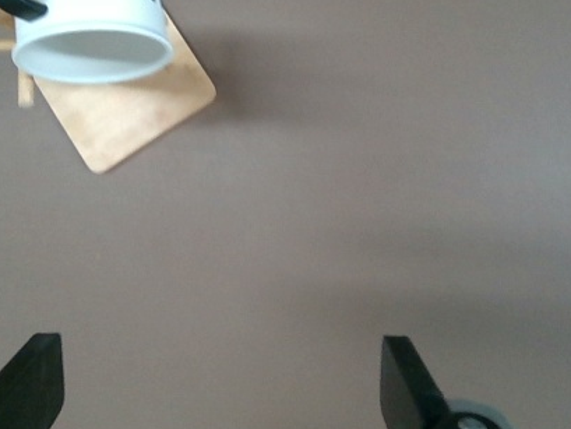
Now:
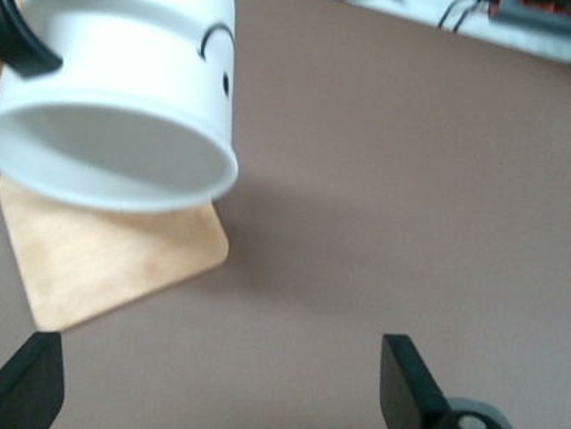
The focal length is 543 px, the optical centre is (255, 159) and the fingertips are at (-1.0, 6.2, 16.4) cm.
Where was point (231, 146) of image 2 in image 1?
[163, 36]
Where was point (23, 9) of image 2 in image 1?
out of view
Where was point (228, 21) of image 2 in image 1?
out of view
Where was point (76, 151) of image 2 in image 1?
[75, 51]
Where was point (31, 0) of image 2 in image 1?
out of view
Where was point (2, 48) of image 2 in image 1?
[10, 8]
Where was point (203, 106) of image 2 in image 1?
[138, 15]
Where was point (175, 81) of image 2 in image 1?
[116, 3]
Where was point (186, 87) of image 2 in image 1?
[124, 5]
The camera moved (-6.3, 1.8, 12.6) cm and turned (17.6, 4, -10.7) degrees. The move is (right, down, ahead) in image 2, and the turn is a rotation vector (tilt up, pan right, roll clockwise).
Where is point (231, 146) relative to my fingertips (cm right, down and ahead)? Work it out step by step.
Same point in image 1: (163, 36)
Lens distortion: small
Without the rotation = (163, 36) rotated by (-17.6, -4, 10.7) degrees = (135, 185)
Disparity in x = 135 - 231 = -96 px
Pixels from centre = 135 - 255 = -120 px
Depth = (focal length × move right - pixels from centre × move ahead) / disparity = (543 × (-6.3) - (-120) × 12.6) / (-96) = (-3420.9 - (-1512)) / (-96) = -1908.9 / (-96) = 19.9 cm
Right of the camera = (x - centre x) × depth / focal length = (231 - 255) × 19.9 / 543 = -0.9 cm
Down from the camera = (y - centre y) × depth / focal length = (146 - 159) × 19.9 / 543 = -0.5 cm
From the fingertips = (right, down, depth) - fingertips = (-0.9, -0.5, 19.9) - (-1.0, 6.2, 16.4) = (0.1, -6.7, 3.5) cm
Between the fingers? no
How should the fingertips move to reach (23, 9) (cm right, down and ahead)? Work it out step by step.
Same point in image 1: out of view, so can't triangulate
Estimated depth ≈ 18.4 cm
Right of the camera = (x - centre x) × depth / focal length = (23 - 255) × 18.4 / 543 = -7.9 cm
Down from the camera = (y - centre y) × depth / focal length = (9 - 159) × 18.4 / 543 = -5.1 cm
From the fingertips = (right, down, depth) - fingertips = (-7.9, -5.1, 18.4) - (-1.0, 6.2, 16.4) = (-6.9, -11.3, 2.0) cm
Between the fingers? no
